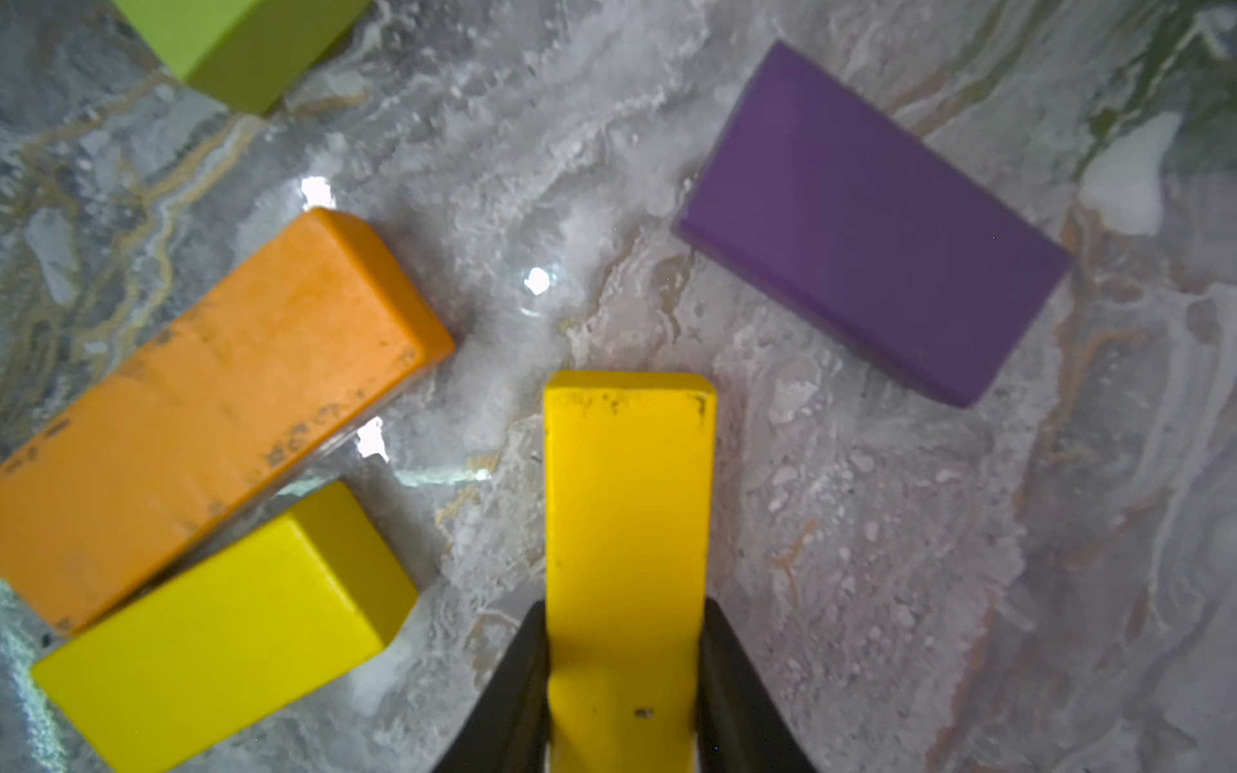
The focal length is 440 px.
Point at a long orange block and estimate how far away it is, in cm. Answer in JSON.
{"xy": [214, 401], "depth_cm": 7.2}
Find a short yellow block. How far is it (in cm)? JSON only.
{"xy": [221, 629], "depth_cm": 7.9}
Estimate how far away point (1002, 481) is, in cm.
9.5
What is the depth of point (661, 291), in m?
0.09
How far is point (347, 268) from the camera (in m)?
0.07
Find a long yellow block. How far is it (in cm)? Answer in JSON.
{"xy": [629, 495], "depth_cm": 7.6}
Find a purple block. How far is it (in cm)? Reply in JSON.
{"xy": [870, 221], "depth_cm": 7.0}
